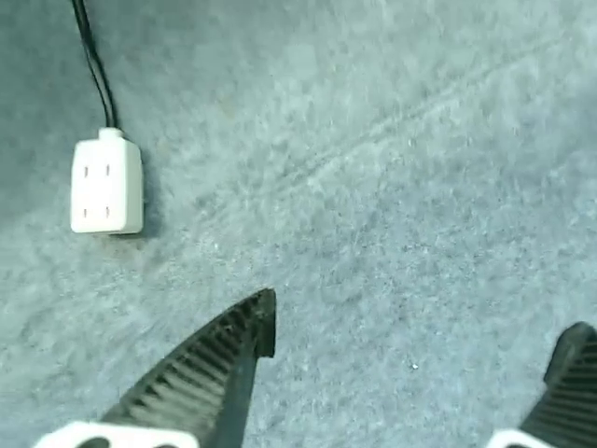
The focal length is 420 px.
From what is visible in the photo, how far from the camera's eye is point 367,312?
0.752 feet

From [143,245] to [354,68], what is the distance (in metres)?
0.154

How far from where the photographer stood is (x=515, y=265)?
0.219 metres

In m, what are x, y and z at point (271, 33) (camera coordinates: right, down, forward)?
(-0.022, -0.104, 0.230)

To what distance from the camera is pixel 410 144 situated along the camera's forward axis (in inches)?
8.79

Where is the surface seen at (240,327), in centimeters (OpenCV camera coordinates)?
(-1.8, 2.6, 10.6)

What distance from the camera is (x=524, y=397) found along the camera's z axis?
0.222 m

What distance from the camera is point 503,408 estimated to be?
223 mm

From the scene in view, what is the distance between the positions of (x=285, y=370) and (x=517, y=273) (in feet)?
0.441

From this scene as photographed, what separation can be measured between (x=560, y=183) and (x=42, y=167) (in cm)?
28.8

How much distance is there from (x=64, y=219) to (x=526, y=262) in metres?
0.259

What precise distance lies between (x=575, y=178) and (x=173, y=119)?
216 mm

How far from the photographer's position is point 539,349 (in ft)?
0.722

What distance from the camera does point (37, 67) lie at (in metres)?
0.248

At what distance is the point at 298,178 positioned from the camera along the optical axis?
0.758 ft

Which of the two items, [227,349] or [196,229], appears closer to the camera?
[227,349]

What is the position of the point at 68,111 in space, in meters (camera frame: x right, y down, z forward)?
(-0.142, -0.066, 0.246)

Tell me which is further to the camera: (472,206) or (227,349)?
(472,206)

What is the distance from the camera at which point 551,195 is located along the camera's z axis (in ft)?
0.708

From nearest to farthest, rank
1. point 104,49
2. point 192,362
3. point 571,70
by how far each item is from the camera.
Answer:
point 192,362 → point 571,70 → point 104,49

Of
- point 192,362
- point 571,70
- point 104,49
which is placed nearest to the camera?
point 192,362

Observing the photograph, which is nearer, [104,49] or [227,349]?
[227,349]

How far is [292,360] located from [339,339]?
0.096 ft
